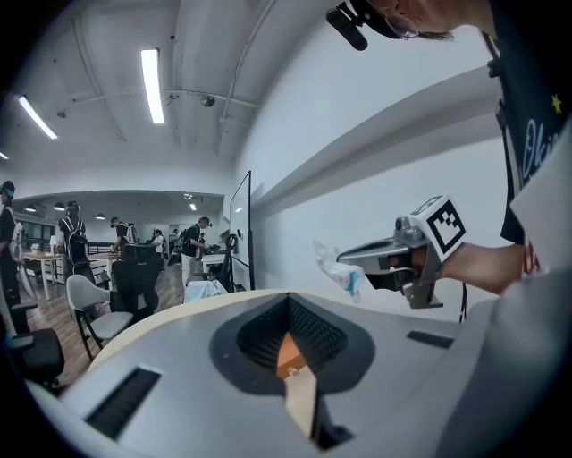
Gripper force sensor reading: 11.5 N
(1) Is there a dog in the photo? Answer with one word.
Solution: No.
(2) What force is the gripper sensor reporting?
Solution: The gripper sensor is reporting a force of 11.5 N.
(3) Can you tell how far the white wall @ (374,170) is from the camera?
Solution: Approx. 53 centimetres
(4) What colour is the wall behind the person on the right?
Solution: White.
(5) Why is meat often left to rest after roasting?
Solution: Resting lets the juices settle back into the meat so that it stays moist when cut.
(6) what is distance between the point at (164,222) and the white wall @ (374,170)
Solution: Approx. 595 centimetres
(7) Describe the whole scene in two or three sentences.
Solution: A wide-angle view shows a gripper in the foreground, with a person on the right holding another gripper device that has a black-and-white marker on it. On the left is a large room with chairs, tables and several people standing in the background. Bright strip lights hang from the ceiling.
